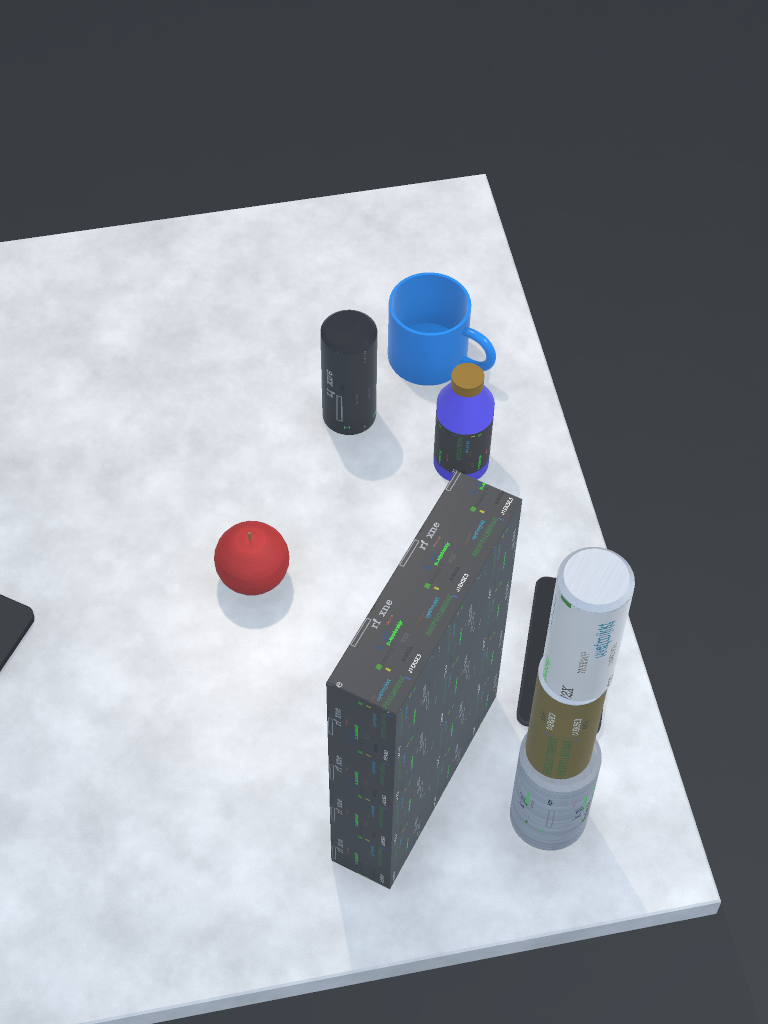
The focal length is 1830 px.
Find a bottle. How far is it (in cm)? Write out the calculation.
Position in the image: (464, 424)
Endpoints: (436, 420), (492, 424)
Apparent span = √((492 - 436)² + (424 - 420)²) = 56 px
Physical span ≈ 5.2 cm
Depth = focal length · physical span / apparent span = 1830 · 5.2 / 56 = 169.9 cm
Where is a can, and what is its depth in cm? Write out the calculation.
Position in the image: (587, 623)
Endpoints: (550, 616), (623, 631)
Apparent span = √((623 - 550)² + (631 - 616)²) = 75 px
Physical span ≈ 5.1 cm
Depth = focal length · physical span / apparent span = 1830 · 5.1 / 75 = 124.4 cm
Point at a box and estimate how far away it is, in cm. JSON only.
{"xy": [419, 678], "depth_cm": 129.2}
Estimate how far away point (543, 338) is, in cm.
271.7
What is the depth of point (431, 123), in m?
2.96
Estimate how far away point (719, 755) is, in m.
2.34
